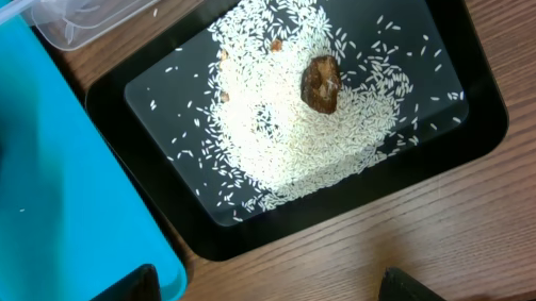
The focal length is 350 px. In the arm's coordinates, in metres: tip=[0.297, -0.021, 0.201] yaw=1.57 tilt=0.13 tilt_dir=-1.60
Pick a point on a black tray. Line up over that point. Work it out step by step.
Black tray: at (468, 128)
Going straight down, the gripper lands at: (302, 102)
Gap right in the picture ≈ 0.129 m
Gap up in the picture ≈ -0.017 m
Picture right, in the arm's axes = (cos(yaw), sin(yaw)) = (cos(1.57), sin(1.57)) = (0.001, 1.000)
Picture up, in the arm's axes = (-sin(yaw), cos(yaw)) = (-1.000, 0.001)
Move = gap right × picture right + gap up × picture up = 0.129 × (0.001, 1.000) + (-0.017) × (-1.000, 0.001) = (0.017, 0.129) m
Goal = tip + move = (0.297, -0.021) + (0.017, 0.129) = (0.314, 0.108) m
Distance to move = √(0.017² + 0.129²) = 0.130 m
Already lined up (within 0.02 m)? 0.130 ≥ 0.02, so no
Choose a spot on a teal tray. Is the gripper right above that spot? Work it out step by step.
Teal tray: at (48, 213)
Going straight down, the gripper lands at: (302, 102)
Gap right in the picture ≈ -0.272 m
Gap up in the picture ≈ -0.141 m
Picture right, in the arm's axes = (cos(yaw), sin(yaw)) = (cos(1.57), sin(1.57)) = (0.001, 1.000)
Picture up, in the arm's axes = (-sin(yaw), cos(yaw)) = (-1.000, 0.001)
Move = gap right × picture right + gap up × picture up = -0.272 × (0.001, 1.000) + (-0.141) × (-1.000, 0.001) = (0.141, -0.272) m
Goal = tip + move = (0.297, -0.021) + (0.141, -0.272) = (0.438, -0.293) m
Distance to move = √(0.141² + (-0.272)²) = 0.306 m
Lined up (within 0.02 m)? 0.306 ≥ 0.02, so no
